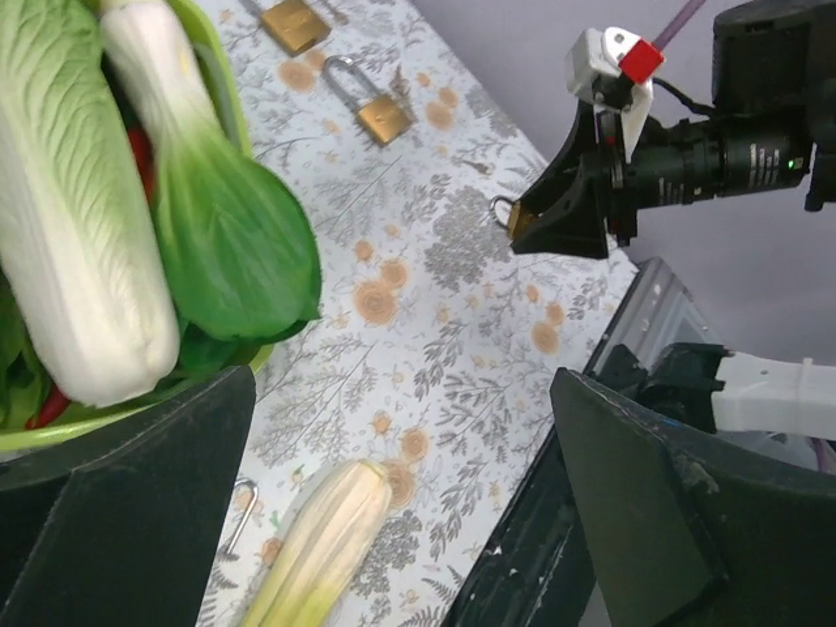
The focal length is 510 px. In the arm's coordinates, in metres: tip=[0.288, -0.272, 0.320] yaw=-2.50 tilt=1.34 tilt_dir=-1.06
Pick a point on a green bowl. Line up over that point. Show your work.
Green bowl: at (76, 421)
Spot straight below the gripper: (214, 485)
Offset right in the image: about -0.094 m
Offset up in the image: about 0.021 m
Image right, in the arm's axes = (cos(yaw), sin(yaw)) = (cos(-2.50), sin(-2.50)) = (-0.801, -0.598)
Image up, in the arm's axes = (-sin(yaw), cos(yaw)) = (0.598, -0.801)
Move = offset right * image right + offset up * image up = -0.094 * (-0.801, -0.598) + 0.021 * (0.598, -0.801) = (0.088, 0.039) m
Goal = tip + move = (0.288, -0.272) + (0.088, 0.039) = (0.376, -0.233) m
Distance to move = sqrt(0.088^2 + 0.039^2) = 0.096 m
Lined up already (within 0.02 m)? 0.096 >= 0.02, so no
